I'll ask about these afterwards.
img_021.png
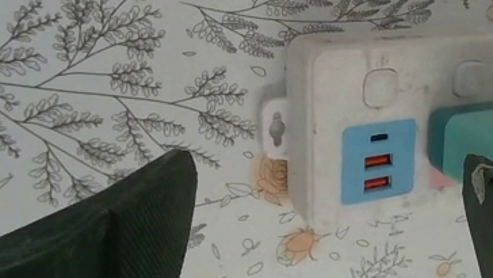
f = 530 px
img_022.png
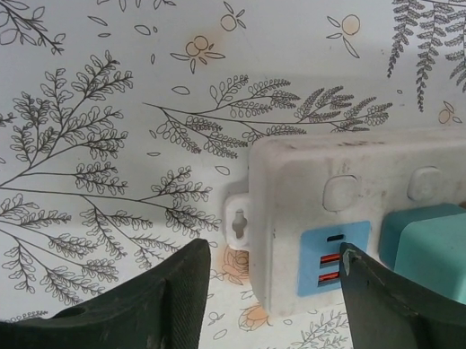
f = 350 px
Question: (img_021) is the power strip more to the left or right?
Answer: right

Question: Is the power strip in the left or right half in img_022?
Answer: right

